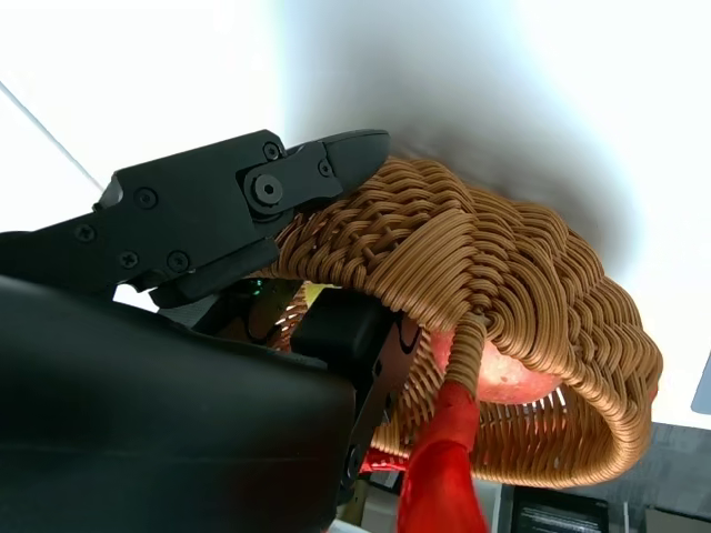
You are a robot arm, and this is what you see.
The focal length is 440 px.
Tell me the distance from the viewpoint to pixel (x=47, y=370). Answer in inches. Roughly 2.1 inches
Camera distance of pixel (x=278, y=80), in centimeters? Roughly 19.9 centimeters
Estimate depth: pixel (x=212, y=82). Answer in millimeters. Roughly 210 millimeters
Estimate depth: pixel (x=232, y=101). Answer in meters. Roughly 0.215 meters
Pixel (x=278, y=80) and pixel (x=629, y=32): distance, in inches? Roughly 5.4 inches
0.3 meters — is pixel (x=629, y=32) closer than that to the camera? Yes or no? Yes
